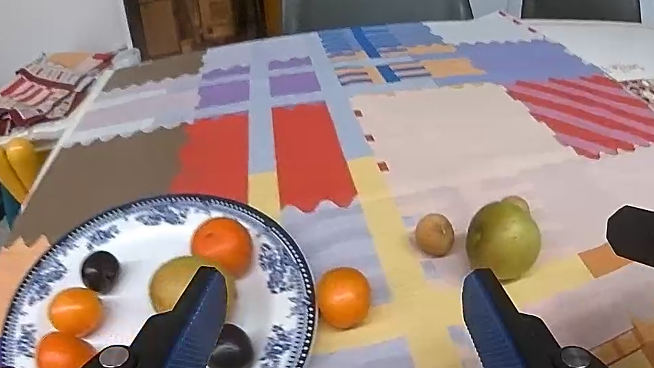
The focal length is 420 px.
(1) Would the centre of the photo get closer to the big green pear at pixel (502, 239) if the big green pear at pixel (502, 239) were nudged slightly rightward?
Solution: no
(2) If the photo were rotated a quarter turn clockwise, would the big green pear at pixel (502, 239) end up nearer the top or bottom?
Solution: bottom
